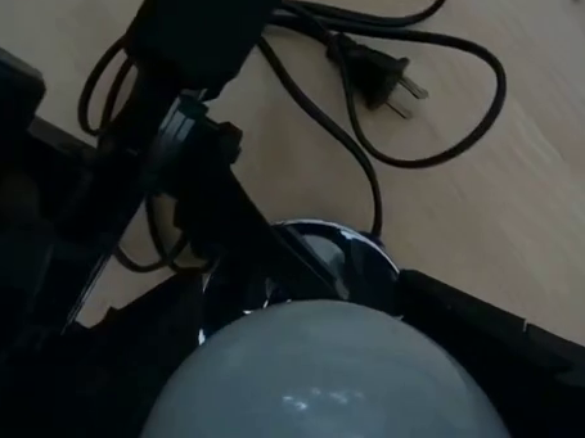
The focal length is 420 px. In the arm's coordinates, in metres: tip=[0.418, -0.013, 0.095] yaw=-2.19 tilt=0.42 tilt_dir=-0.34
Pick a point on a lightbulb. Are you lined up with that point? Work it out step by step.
Lightbulb: at (325, 374)
Going straight down, the gripper lands at: (303, 279)
Offset right in the image ≈ 0.005 m
Offset up in the image ≈ -0.007 m
Image right, in the arm's axes = (cos(yaw), sin(yaw)) = (cos(-2.19), sin(-2.19)) = (-0.580, -0.814)
Image up, in the arm's axes = (-sin(yaw), cos(yaw)) = (0.814, -0.580)
Move = offset right × image right + offset up × image up = 0.005 × (-0.580, -0.814) + (-0.007) × (0.814, -0.580) = (-0.009, 0.000) m
Target = tip + move = (0.418, -0.013) + (-0.009, 0.000) = (0.409, -0.013) m
Distance to move = √((-0.009)² + 0.000²) = 0.009 m
Lined up (within 0.02 m)? 0.009 < 0.02, so yes
